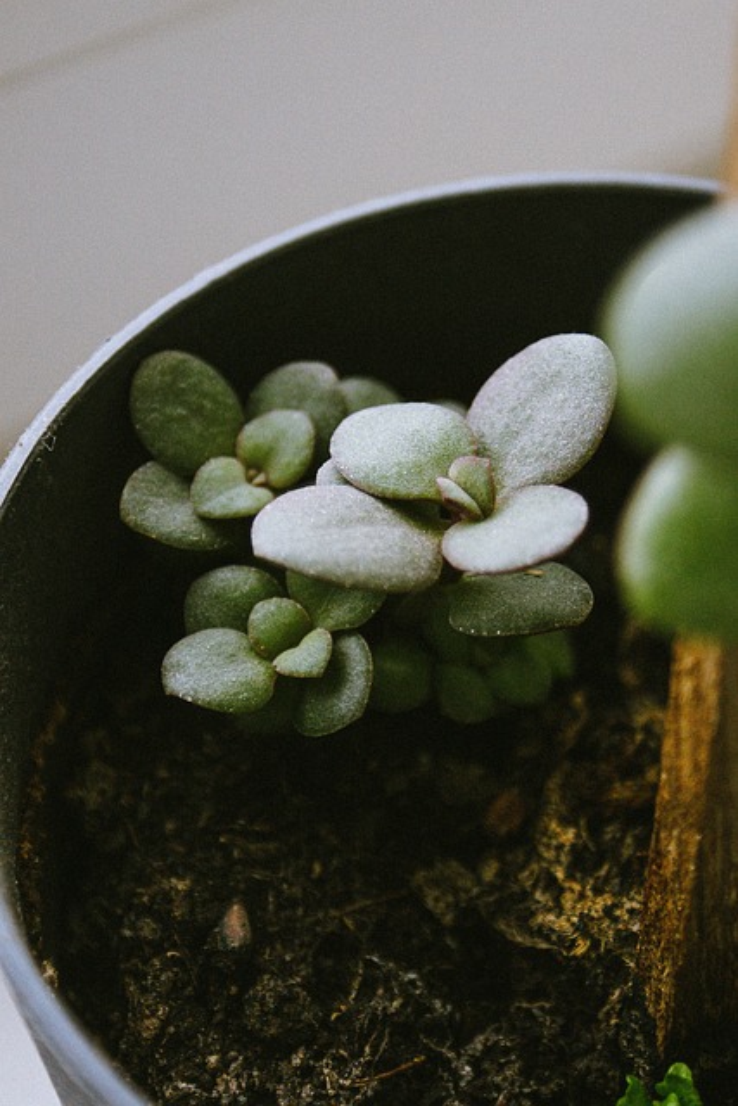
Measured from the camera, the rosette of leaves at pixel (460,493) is 7.3 inches away.
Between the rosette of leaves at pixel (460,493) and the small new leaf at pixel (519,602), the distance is 0.6 inches.
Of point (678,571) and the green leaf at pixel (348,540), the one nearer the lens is point (678,571).
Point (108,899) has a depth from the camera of 8.3 inches.
